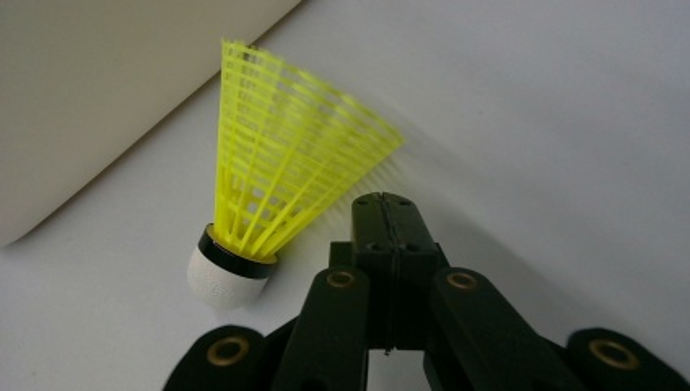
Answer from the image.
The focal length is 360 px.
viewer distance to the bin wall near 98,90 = 0.15 m.
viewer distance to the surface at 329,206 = 0.13 m.
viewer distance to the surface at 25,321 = 0.16 m.
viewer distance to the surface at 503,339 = 0.05 m.
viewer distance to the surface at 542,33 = 0.14 m.
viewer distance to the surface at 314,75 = 0.17 m.
